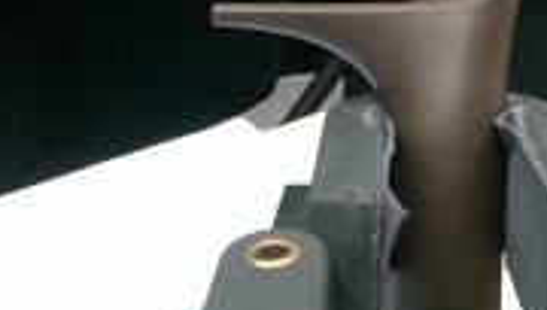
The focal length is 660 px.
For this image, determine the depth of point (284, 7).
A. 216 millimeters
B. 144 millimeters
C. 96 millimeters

C

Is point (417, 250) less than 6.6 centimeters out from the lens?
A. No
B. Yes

A

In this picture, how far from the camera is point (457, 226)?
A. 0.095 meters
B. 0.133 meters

A

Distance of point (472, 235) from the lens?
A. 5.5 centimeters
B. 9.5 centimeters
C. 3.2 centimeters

B

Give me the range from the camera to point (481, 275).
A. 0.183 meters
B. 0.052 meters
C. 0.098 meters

C

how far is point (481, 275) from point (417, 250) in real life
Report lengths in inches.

0.4 inches

